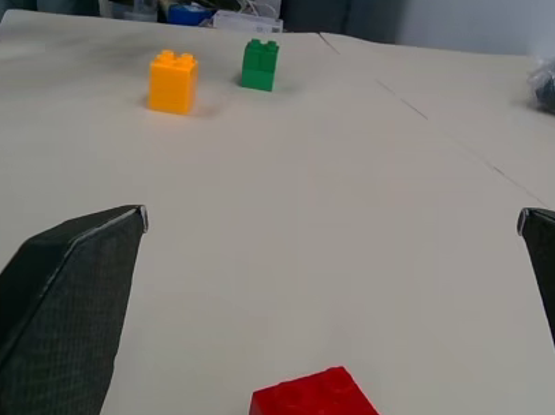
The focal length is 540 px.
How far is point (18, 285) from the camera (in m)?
0.065
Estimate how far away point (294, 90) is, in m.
0.522
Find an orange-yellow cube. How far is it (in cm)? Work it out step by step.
Pixel: (172, 73)
Endpoints: (168, 111), (175, 56)
Size in the image = √((175 − 168)² + (111 − 56)²) = 55 px
Physical size ≈ 4.1 cm
Depth = focal length × physical size / size in the image = 540 × 4.1 / 55 = 40.3 cm
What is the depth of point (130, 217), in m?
0.095
